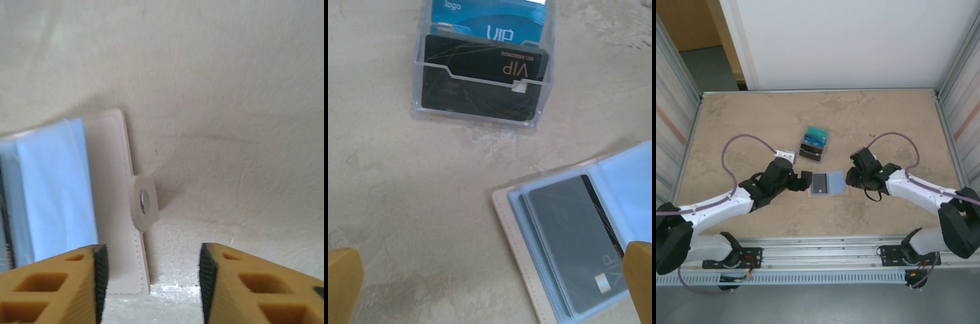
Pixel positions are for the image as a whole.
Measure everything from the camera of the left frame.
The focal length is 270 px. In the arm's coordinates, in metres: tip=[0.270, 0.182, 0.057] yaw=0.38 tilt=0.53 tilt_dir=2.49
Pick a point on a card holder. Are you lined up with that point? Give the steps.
Card holder: at (52, 182)
Where the gripper would land: (182, 221)
Error right in the picture ≈ -0.078 m
Error up in the picture ≈ 0.019 m
Picture right, in the arm's axes = (cos(yaw), sin(yaw)) = (cos(0.38), sin(0.38)) = (0.929, 0.371)
Picture up, in the arm's axes = (-sin(yaw), cos(yaw)) = (-0.371, 0.929)
Move = error right × picture right + error up × picture up = -0.078 × (0.929, 0.371) + 0.019 × (-0.371, 0.929) = (-0.080, -0.011) m
Target = tip + move = (0.270, 0.182) + (-0.080, -0.011) = (0.190, 0.171) m
Length of the move = √((-0.080)² + (-0.011)²) = 0.081 m
Lined up (within 0.02 m)? 0.081 ≥ 0.02, so no
